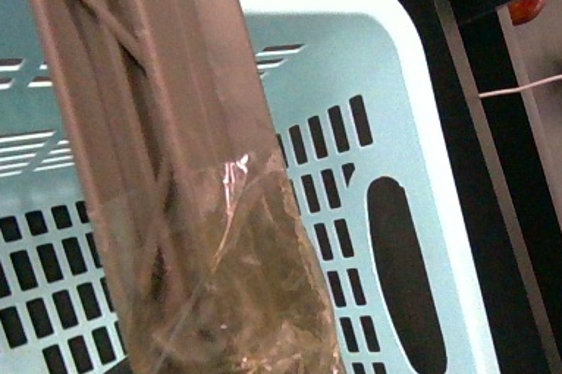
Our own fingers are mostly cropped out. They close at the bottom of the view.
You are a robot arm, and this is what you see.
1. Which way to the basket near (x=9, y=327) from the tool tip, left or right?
Left
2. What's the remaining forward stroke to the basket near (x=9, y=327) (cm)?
17.1 cm
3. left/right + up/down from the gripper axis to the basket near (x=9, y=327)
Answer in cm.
Left 20.3 cm, down 12.8 cm
